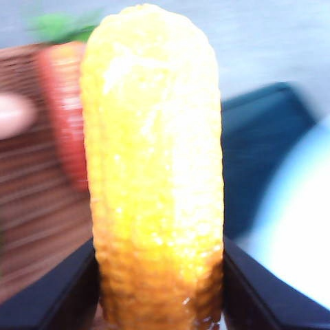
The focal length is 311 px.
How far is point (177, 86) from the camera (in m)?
0.083
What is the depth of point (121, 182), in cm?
8.4
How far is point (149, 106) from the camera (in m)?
0.081
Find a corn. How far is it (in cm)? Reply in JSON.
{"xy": [154, 166], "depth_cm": 8.2}
